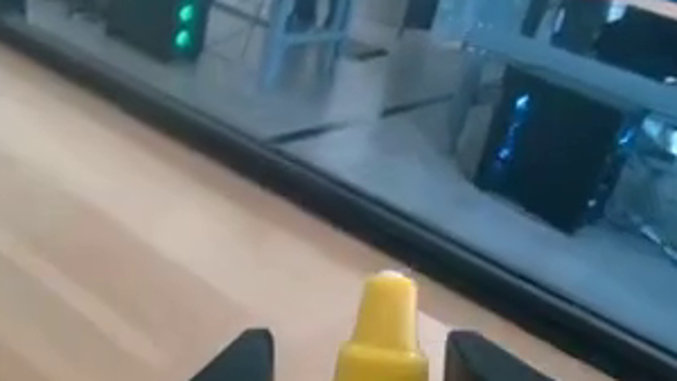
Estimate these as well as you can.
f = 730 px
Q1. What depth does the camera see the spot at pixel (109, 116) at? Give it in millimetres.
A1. around 476 mm

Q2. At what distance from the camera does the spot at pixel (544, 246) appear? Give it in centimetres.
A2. around 270.9 cm

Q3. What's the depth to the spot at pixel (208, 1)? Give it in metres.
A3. around 3.496 m

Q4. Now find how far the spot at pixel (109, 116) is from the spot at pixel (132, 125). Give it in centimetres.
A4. around 1.9 cm

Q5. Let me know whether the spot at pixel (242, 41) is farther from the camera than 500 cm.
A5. no

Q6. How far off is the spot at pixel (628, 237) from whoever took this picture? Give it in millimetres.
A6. around 3028 mm

